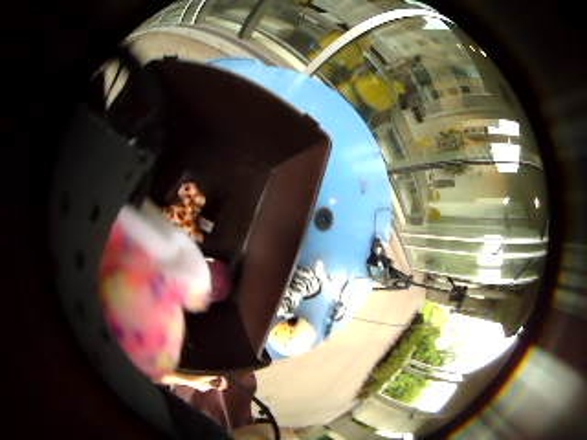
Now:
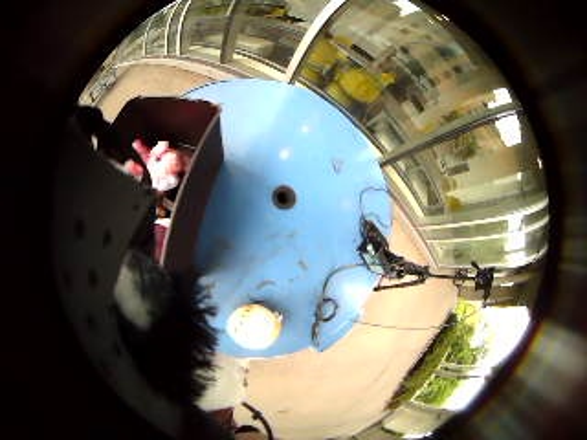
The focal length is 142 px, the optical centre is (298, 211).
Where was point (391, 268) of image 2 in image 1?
[391, 279]
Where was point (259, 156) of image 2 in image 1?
hidden
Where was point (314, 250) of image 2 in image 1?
[339, 265]
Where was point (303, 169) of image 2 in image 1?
[339, 190]
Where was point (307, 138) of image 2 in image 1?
[343, 157]
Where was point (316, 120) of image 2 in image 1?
[350, 136]
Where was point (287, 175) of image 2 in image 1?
[327, 197]
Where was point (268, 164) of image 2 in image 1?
hidden
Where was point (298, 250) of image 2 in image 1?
[328, 266]
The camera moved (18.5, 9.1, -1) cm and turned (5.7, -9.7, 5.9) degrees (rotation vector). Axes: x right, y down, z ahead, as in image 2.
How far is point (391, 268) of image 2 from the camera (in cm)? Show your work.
Match in image 1: (391, 279)
Lens distortion: too large to triangulate
Depth ≈ 37.7 cm
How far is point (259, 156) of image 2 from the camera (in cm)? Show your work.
Match in image 1: hidden, so can't triangulate
Depth ≈ 39.0 cm
